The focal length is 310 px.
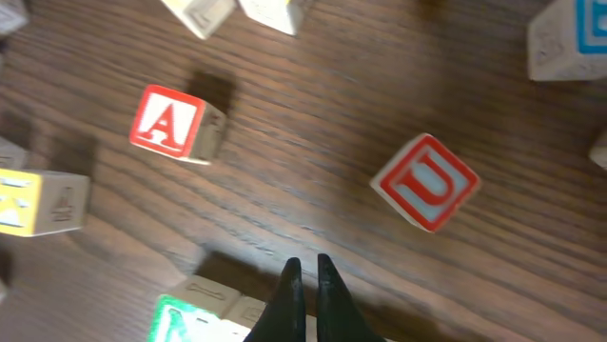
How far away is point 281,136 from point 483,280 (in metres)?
0.123

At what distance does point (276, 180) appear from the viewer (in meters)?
0.163

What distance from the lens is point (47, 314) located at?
173mm

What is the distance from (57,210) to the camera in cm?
15.6

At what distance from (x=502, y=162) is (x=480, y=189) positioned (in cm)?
1.7

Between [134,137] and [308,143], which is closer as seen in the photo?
[134,137]

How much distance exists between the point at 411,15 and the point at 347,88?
5.0cm

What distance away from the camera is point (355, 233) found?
6.18 inches

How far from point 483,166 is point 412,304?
0.076 metres

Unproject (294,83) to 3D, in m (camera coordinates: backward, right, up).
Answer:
(-0.165, -0.005, 0.047)

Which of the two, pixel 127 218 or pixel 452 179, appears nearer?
pixel 452 179

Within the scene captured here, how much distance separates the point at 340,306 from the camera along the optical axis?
0.065 meters

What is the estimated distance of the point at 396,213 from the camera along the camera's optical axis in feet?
0.509

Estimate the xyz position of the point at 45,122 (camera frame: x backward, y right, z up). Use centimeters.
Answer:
(-18.0, -15.4, 2.9)

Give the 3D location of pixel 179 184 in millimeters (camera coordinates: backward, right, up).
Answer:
(-169, -68, -7)

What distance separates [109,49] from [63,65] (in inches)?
1.23

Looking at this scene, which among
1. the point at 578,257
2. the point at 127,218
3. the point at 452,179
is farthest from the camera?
the point at 127,218

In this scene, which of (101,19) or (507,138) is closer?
(507,138)

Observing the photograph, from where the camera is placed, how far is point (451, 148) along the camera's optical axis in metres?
0.154

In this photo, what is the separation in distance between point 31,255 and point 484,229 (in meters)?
0.248

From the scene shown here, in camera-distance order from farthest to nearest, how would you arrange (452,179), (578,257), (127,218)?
(127,218)
(578,257)
(452,179)

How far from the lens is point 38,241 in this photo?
17.6 cm

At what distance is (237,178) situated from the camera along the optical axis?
165mm
